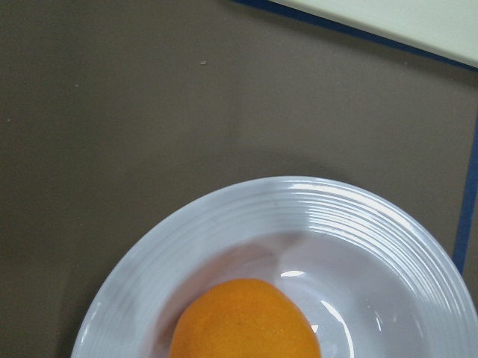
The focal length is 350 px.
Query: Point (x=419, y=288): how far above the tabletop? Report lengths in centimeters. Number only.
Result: 3.2
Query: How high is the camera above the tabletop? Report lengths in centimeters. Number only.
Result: 20.8
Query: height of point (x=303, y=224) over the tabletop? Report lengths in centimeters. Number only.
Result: 3.0
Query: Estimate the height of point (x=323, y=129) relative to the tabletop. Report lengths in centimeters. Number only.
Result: 0.0
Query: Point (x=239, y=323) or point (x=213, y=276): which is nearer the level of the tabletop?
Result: point (x=213, y=276)
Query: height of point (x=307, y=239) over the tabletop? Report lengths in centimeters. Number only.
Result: 2.7
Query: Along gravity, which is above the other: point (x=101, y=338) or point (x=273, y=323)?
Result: point (x=273, y=323)
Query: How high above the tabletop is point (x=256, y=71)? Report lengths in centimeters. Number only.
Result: 0.0
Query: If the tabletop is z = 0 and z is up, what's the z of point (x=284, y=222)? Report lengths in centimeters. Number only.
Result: 3.1
